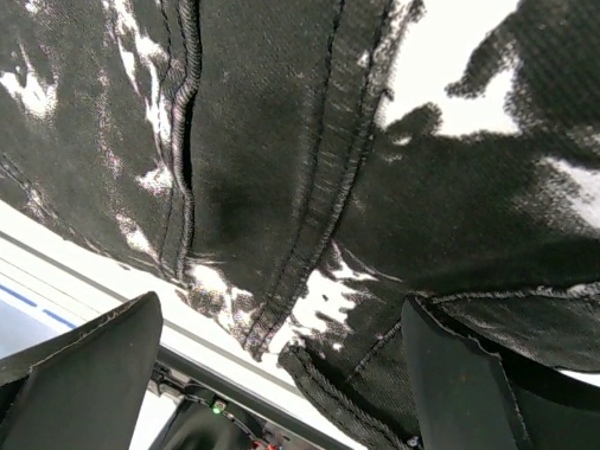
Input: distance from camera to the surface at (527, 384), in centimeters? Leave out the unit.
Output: 7.8
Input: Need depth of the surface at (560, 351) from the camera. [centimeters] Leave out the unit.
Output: 11.3
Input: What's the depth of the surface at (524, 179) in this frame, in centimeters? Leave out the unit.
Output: 9.1
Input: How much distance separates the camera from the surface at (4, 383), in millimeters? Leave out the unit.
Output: 74
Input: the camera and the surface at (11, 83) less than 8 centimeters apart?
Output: No.
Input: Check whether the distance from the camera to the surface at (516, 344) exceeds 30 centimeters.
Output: No.
